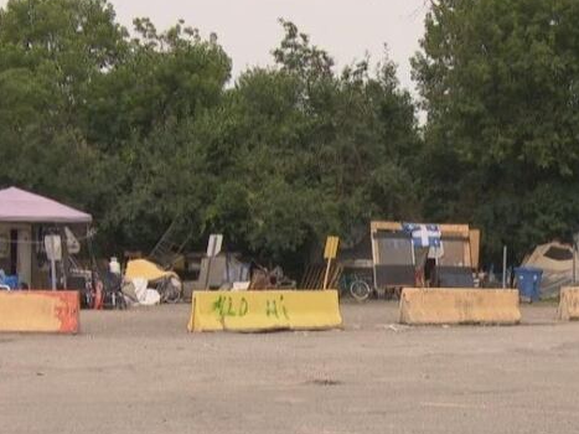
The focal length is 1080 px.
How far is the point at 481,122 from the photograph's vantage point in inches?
1682

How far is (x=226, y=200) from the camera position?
39.7 metres

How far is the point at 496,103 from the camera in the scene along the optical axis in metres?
42.6

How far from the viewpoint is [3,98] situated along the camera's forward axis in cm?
3963

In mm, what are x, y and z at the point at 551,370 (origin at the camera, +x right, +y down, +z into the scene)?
(4151, 2430, 17046)

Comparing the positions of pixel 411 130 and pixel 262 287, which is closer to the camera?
pixel 262 287

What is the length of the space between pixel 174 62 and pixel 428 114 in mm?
10981

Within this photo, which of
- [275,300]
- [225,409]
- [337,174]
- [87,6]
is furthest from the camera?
[87,6]

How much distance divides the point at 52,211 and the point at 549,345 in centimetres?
1657

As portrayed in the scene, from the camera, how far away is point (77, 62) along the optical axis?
167ft

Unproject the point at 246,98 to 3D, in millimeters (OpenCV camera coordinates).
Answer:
(-1710, -4676, 42971)

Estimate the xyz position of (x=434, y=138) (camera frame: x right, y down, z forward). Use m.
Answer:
(6.00, -3.26, 44.74)

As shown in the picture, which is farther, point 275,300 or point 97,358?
point 275,300

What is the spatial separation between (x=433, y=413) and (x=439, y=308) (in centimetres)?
1462

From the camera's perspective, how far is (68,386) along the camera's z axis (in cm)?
1466

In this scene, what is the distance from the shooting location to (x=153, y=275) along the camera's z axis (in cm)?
3537

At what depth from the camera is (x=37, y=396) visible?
1361 centimetres

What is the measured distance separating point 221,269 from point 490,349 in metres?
19.3

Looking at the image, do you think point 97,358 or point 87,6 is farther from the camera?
point 87,6

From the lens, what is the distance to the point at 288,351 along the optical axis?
19658 mm

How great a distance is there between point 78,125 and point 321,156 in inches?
444

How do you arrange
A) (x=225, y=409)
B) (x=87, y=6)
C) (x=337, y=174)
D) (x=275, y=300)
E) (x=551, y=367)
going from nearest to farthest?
1. (x=225, y=409)
2. (x=551, y=367)
3. (x=275, y=300)
4. (x=337, y=174)
5. (x=87, y=6)

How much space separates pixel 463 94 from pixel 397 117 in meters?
3.38
